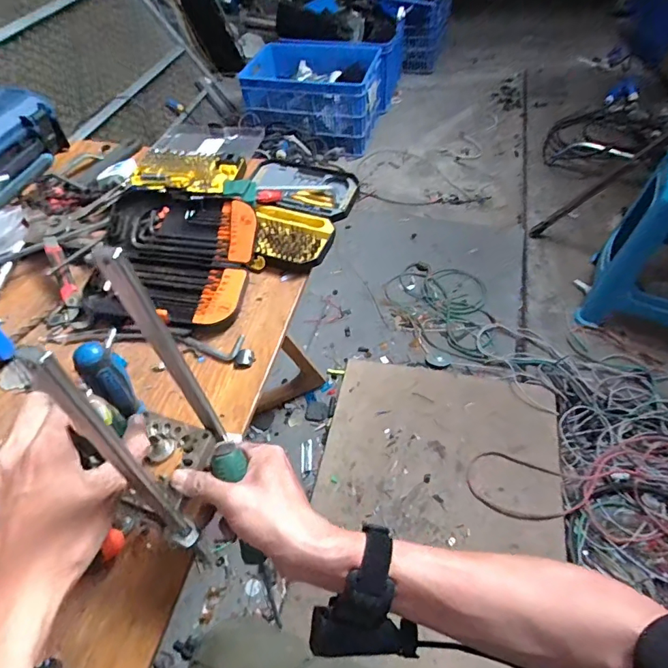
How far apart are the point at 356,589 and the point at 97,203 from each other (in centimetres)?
70.8

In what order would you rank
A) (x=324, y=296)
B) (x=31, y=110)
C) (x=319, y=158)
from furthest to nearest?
1. (x=319, y=158)
2. (x=324, y=296)
3. (x=31, y=110)

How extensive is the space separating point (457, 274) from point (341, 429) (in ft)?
2.55

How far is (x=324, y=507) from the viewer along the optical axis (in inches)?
46.39

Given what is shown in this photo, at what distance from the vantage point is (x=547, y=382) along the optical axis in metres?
1.35

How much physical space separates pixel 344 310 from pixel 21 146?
3.429 feet

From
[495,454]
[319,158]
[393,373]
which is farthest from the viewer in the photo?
[319,158]

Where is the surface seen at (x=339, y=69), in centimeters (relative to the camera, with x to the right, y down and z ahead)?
(3.2, -146.0, 252.2)

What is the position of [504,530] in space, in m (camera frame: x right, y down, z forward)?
(0.406, 0.468, 1.088)

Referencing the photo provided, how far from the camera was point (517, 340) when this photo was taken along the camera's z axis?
147.7 centimetres

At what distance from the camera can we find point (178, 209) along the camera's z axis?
685 mm

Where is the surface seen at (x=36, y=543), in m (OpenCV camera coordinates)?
(-0.173, 0.122, 0.267)

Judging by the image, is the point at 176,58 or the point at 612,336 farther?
the point at 176,58

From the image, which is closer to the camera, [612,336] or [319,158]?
[612,336]

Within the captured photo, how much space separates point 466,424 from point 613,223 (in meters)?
1.29

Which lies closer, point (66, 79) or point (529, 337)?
point (529, 337)

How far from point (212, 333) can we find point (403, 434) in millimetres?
803

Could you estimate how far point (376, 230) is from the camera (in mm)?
1972

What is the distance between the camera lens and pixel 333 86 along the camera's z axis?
2.28 meters

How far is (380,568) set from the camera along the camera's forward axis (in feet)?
1.12

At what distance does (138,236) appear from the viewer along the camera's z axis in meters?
0.67

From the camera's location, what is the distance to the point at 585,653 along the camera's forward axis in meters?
0.32

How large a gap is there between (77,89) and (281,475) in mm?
2108
